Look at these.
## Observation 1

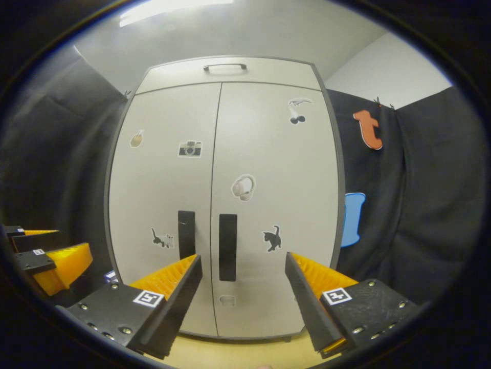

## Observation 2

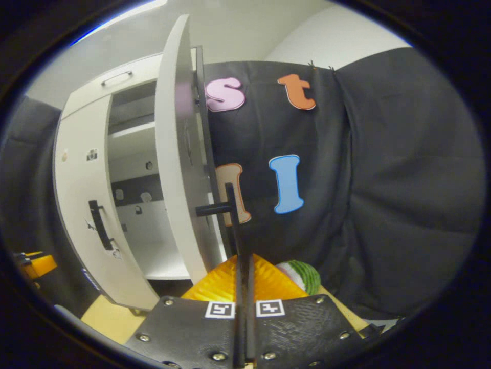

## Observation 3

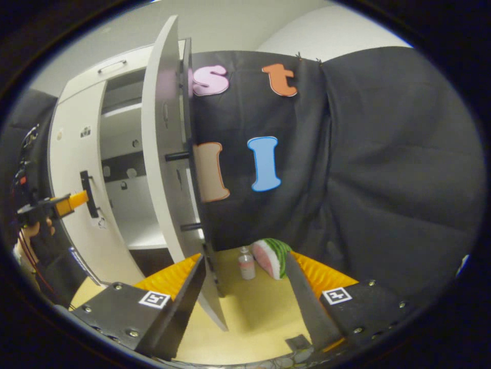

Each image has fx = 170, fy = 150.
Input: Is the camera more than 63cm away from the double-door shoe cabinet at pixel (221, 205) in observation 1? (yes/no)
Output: No.
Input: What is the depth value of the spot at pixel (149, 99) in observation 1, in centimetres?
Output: About 31.0cm.
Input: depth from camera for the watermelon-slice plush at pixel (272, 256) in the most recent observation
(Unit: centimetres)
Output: About 65.7cm.
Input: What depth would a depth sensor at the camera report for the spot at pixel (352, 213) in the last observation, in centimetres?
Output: About 71.4cm.
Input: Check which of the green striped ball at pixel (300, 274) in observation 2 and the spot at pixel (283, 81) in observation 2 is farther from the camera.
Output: The spot at pixel (283, 81) in observation 2.
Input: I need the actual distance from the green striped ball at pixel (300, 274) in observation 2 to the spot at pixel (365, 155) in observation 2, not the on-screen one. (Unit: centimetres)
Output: About 70.7cm.
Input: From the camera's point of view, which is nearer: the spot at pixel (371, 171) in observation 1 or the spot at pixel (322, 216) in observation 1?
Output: The spot at pixel (322, 216) in observation 1.
